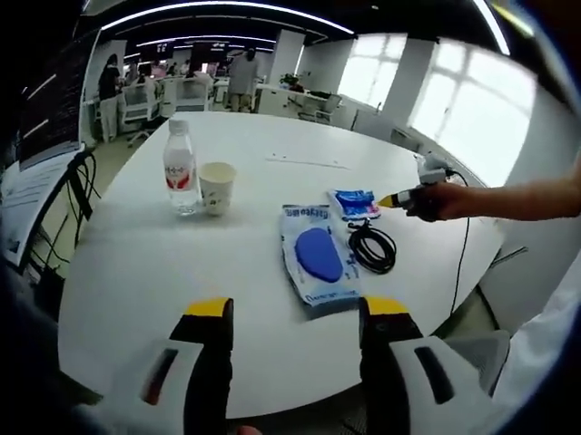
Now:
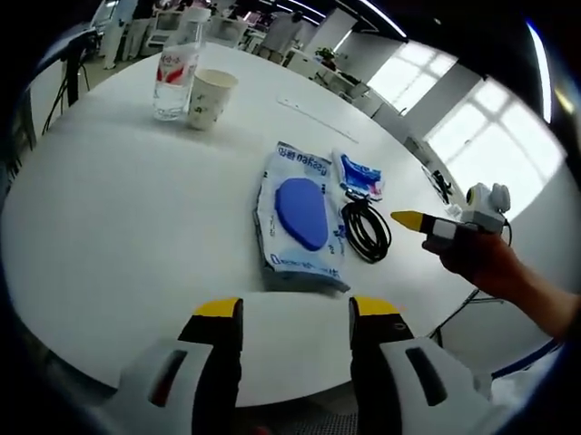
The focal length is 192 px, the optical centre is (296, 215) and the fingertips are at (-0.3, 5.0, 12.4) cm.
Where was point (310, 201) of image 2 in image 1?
[321, 245]
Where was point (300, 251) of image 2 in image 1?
[325, 286]
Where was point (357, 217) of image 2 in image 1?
[362, 241]
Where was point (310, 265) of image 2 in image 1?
[334, 293]
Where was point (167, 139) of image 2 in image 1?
[192, 232]
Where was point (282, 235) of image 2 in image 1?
[309, 279]
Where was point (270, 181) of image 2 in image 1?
[288, 241]
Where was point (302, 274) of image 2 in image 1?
[331, 302]
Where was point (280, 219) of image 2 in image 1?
[304, 268]
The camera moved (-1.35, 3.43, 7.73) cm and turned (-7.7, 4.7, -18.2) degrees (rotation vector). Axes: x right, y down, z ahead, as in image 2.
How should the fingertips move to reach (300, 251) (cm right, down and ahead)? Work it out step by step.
Match in image 1: (325, 286)
Lens distortion: too large to triangulate
Depth by eye ≈ 21.1 cm
Right of the camera = (x − centre x) × depth ÷ focal length = (300 − 296) × 21.1 ÷ 192 = 0.4 cm
Down from the camera = (y − centre y) × depth ÷ focal length = (251 − 215) × 21.1 ÷ 192 = 4.0 cm
Offset = (right, down, depth) − fingertips = (0.4, 4.0, 21.1) − (-0.3, 5.0, 12.4) = (0.7, -1.0, 8.7) cm
If I closed now, would that point be between the fingertips? no
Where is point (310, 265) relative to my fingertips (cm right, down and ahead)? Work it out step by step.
Match in image 1: (334, 293)
Lens distortion: small
Without the rotation = (334, 293) rotated by (7.7, -4.7, 18.2) degrees = (296, 269)
Disparity in x = 296 − 310 = -14 px
Pixels from centre = 296 − 296 = 0 px
Depth = (focal length × move right − pixels from centre × move ahead) ÷ disparity = (192 × (-1.35) − 0 × 7.73) ÷ (-14) = (-259.2 − 0) ÷ (-14) = -259.2 ÷ (-14) = 18.5 cm
Right of the camera = (x − centre x) × depth ÷ focal length = (310 − 296) × 18.5 ÷ 192 = 1.3 cm
Down from the camera = (y − centre y) × depth ÷ focal length = (265 − 215) × 18.5 ÷ 192 = 4.8 cm
Offset = (right, down, depth) − fingertips = (1.3, 4.8, 18.5) − (-0.3, 5.0, 12.4) = (1.6, -0.2, 6.1) cm
If I closed now, would that point be between the fingertips? no
